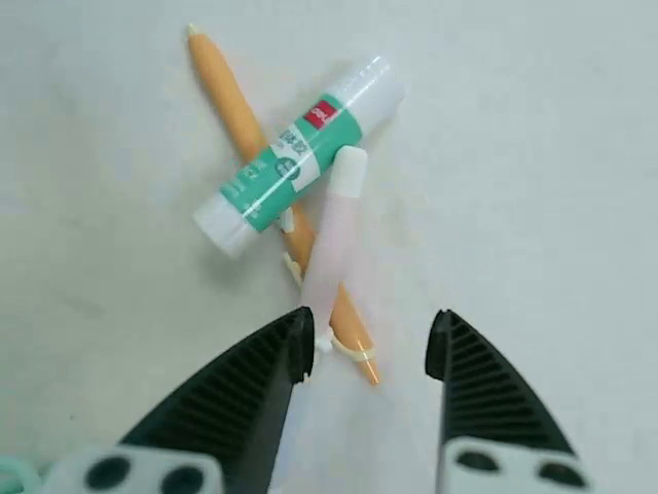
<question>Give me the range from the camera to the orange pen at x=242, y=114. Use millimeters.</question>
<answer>Looks like 166 millimeters.</answer>
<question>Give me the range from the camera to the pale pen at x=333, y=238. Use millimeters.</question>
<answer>Looks like 159 millimeters.</answer>
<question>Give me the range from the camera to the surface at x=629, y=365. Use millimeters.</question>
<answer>Looks like 171 millimeters.</answer>
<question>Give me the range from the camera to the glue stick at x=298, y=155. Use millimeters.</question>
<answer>Looks like 148 millimeters.</answer>
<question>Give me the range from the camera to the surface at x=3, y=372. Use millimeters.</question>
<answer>Looks like 192 millimeters.</answer>
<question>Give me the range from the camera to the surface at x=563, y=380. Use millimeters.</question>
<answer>Looks like 174 millimeters.</answer>
